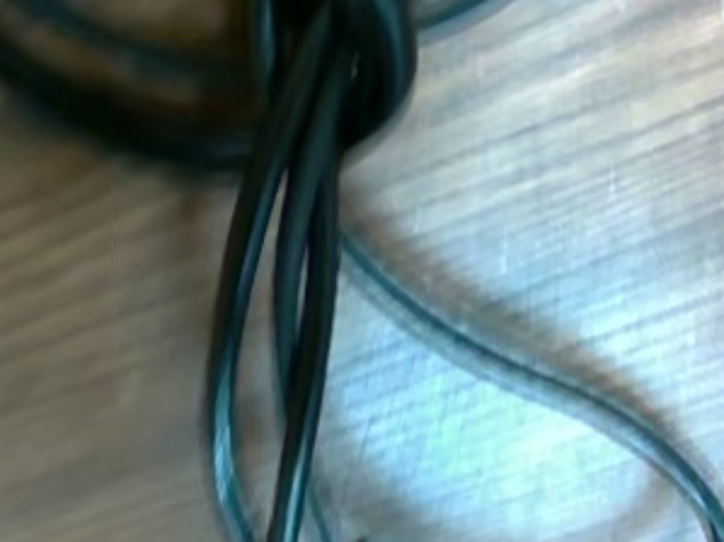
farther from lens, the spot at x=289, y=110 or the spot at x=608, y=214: the spot at x=608, y=214
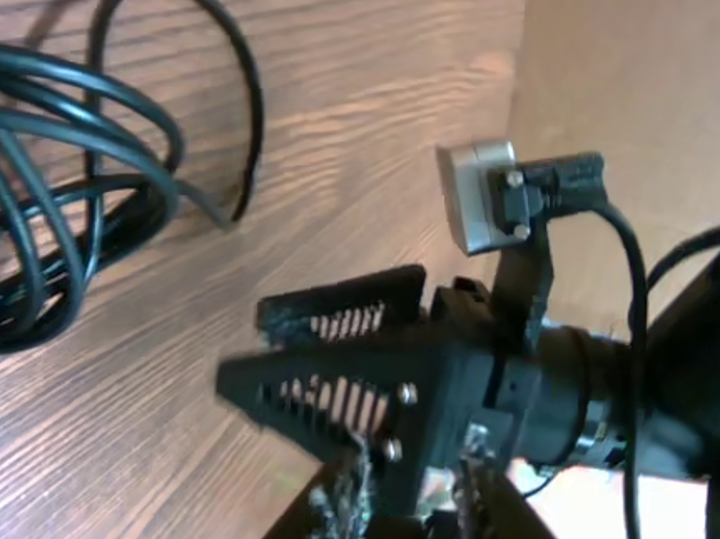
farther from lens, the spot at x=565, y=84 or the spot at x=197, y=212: the spot at x=565, y=84
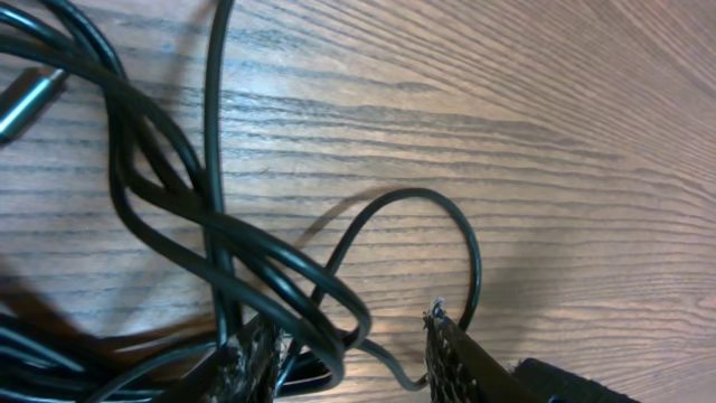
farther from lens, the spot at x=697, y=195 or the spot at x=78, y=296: the spot at x=697, y=195
